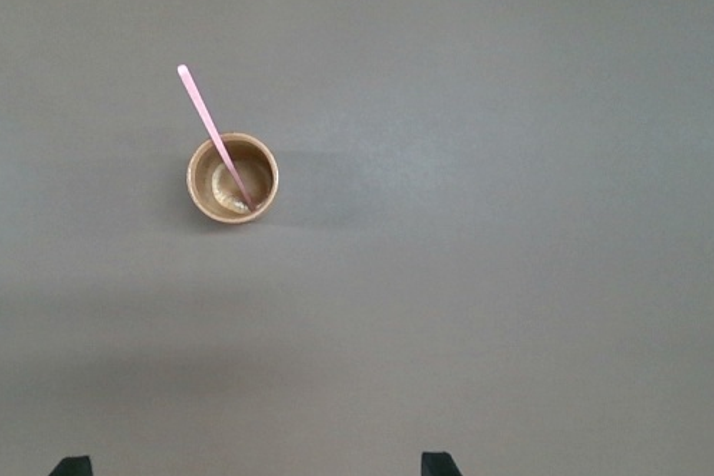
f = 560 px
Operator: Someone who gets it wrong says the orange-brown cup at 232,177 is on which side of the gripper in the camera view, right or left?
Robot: right
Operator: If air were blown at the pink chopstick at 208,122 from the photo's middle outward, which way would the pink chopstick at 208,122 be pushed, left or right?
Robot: left
